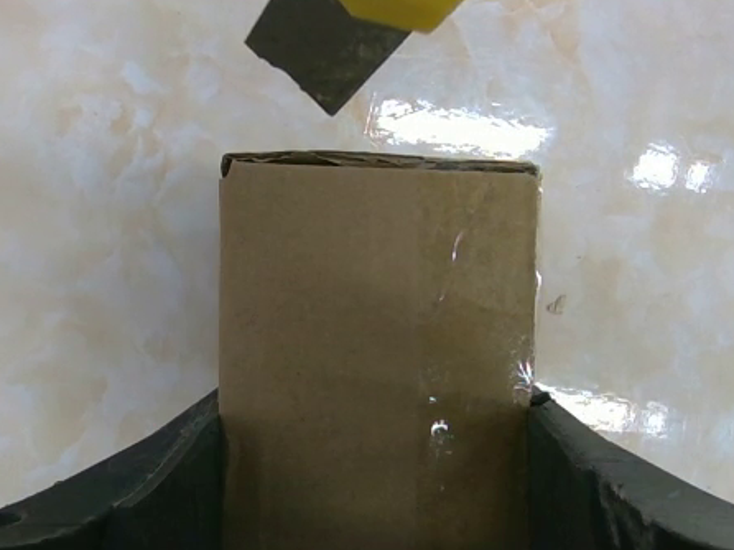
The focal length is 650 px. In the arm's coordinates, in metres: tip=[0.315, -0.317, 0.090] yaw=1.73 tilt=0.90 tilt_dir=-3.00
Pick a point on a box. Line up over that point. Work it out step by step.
Box: at (377, 335)
Where the gripper would land: (376, 401)
Error right in the image ≈ 0.000 m
Error up in the image ≈ 0.015 m
Image right, in the arm's axes = (cos(yaw), sin(yaw)) = (cos(1.73), sin(1.73)) = (-0.159, 0.987)
Image up, in the arm's axes = (-sin(yaw), cos(yaw)) = (-0.987, -0.159)
Move = error right * image right + error up * image up = 0.000 * (-0.159, 0.987) + 0.015 * (-0.987, -0.159) = (-0.015, -0.002) m
New position = tip + move = (0.315, -0.317) + (-0.015, -0.002) = (0.300, -0.319) m
Distance to move = sqrt((-0.015)^2 + (-0.002)^2) = 0.015 m
Already lined up (within 0.02 m)? 0.015 < 0.02, so yes
